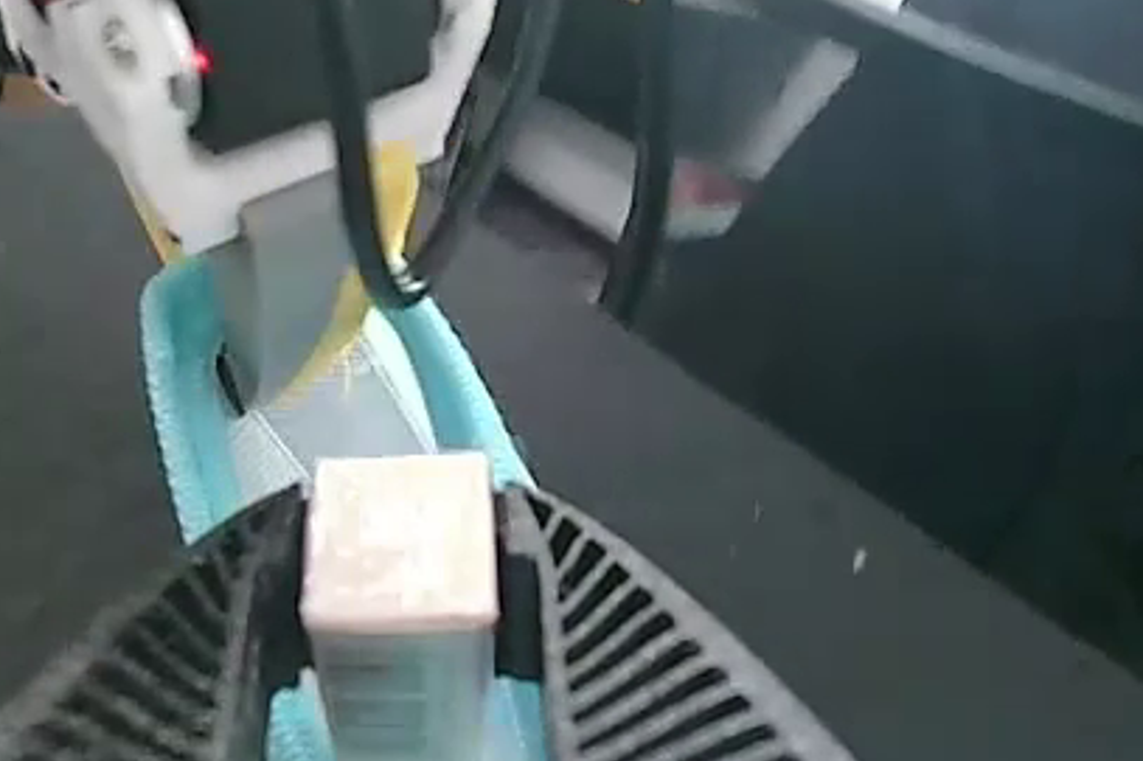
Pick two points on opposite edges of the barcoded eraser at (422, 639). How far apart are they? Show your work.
True span ≈ 1.7 cm
Endpoints: (311, 645), (494, 636)
Apparent span = √((494 - 311)² + (645 - 636)²) = 183 px
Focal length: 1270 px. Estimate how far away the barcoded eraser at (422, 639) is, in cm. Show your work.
Depth = focal length × true span / apparent span = 1270 × 1.7 / 183 = 11.8 cm
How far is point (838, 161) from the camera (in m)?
0.753
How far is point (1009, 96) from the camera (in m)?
0.668
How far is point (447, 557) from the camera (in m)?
0.118
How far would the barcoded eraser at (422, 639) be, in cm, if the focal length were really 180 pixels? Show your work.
Depth = focal length × true span / apparent span = 180 × 1.7 / 183 = 1.7 cm
